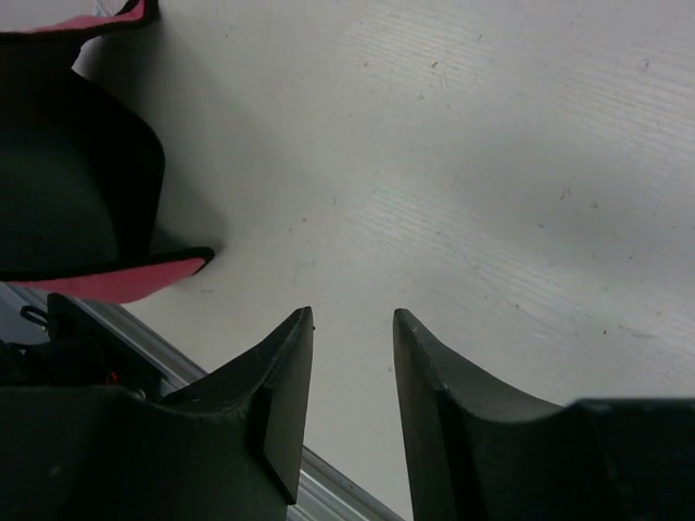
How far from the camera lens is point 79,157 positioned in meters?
0.364

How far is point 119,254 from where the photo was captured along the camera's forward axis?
1.298 ft

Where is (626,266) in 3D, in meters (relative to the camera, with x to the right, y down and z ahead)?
(0.137, 0.000, 0.215)

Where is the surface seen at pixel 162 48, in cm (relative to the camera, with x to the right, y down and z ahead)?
(-15.6, -17.7, 34.1)

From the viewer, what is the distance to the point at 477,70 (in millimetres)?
229

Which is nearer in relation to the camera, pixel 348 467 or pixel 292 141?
pixel 292 141

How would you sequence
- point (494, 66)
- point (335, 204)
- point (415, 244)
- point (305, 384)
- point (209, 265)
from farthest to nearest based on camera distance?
point (209, 265) → point (335, 204) → point (415, 244) → point (494, 66) → point (305, 384)

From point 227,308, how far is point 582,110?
0.988ft

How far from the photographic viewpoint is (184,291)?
0.399 meters

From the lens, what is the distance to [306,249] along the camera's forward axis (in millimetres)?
314

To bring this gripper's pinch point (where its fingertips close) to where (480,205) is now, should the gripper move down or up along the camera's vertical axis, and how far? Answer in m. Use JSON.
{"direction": "up", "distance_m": 0.053}

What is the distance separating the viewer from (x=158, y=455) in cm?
4.4

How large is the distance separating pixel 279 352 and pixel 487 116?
18.8 cm

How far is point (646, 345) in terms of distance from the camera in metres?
0.219

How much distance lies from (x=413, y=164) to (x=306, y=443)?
0.249m

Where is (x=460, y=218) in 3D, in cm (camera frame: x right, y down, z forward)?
(6.2, -2.9, 25.2)

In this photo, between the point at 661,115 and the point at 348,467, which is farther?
the point at 348,467

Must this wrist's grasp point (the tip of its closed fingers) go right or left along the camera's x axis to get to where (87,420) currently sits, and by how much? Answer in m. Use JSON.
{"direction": "left", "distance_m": 0.020}

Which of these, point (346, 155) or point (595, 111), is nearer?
point (595, 111)

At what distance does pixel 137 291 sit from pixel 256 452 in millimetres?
312

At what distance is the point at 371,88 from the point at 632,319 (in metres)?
0.196

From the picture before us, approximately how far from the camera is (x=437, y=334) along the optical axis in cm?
27.8

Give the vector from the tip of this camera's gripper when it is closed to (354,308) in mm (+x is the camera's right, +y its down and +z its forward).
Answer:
(0, 12, 156)

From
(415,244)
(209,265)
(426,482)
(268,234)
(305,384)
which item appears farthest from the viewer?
(209,265)

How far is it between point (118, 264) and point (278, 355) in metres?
0.263

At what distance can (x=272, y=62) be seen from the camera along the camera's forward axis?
0.292m

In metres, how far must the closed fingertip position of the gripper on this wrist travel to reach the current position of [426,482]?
0.069
